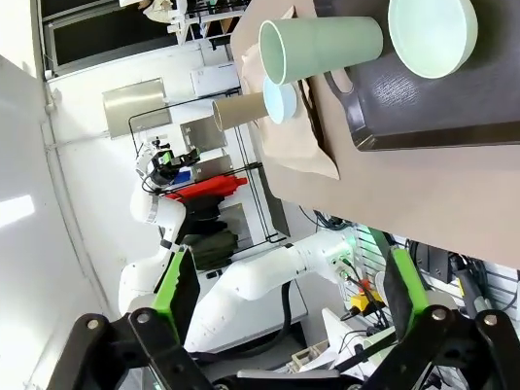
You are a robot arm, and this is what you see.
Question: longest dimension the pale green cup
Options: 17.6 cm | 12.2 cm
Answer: 17.6 cm

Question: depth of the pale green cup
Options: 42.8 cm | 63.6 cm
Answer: 42.8 cm

